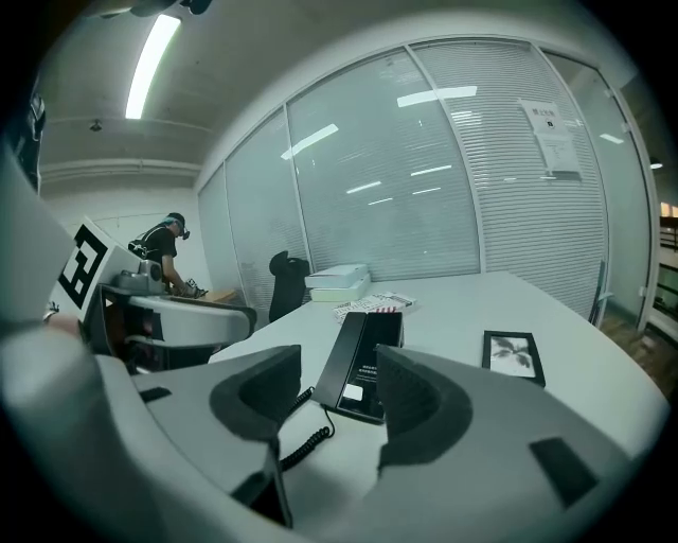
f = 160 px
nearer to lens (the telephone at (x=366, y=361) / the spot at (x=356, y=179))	the telephone at (x=366, y=361)
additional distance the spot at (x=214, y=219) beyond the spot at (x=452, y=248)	1064 millimeters
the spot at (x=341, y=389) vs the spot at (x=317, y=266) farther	the spot at (x=317, y=266)
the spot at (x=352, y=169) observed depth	906 millimeters
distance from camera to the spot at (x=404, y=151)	750 millimeters
